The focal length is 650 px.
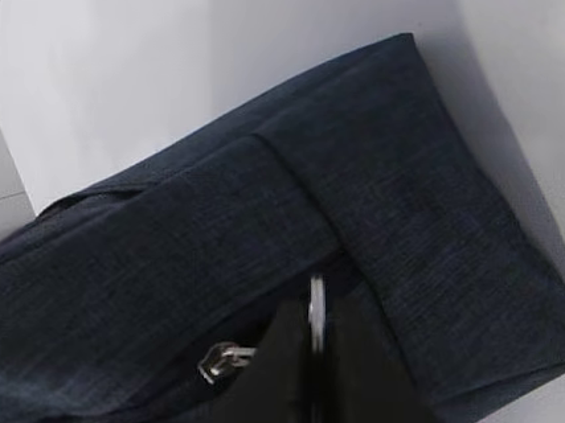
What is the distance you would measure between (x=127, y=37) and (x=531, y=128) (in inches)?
12.44

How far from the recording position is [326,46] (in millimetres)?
285

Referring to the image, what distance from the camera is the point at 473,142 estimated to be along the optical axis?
235mm

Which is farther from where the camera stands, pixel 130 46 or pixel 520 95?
pixel 130 46

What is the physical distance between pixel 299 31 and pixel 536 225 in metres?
0.140

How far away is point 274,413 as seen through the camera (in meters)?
0.081

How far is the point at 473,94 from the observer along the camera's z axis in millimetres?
228

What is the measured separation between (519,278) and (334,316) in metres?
0.118

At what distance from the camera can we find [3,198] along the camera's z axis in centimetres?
110.4

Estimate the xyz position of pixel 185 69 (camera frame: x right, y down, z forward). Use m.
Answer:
(-0.058, -0.086, 0.397)

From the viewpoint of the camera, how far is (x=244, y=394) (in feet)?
0.280

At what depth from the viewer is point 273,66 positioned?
321mm

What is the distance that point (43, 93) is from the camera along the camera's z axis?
25.81 inches

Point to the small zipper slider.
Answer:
(222, 361)

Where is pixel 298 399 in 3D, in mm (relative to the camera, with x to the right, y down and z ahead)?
(2, 25, 85)

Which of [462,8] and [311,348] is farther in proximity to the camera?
[462,8]

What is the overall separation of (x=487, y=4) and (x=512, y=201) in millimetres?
69

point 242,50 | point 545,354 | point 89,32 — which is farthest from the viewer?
point 89,32
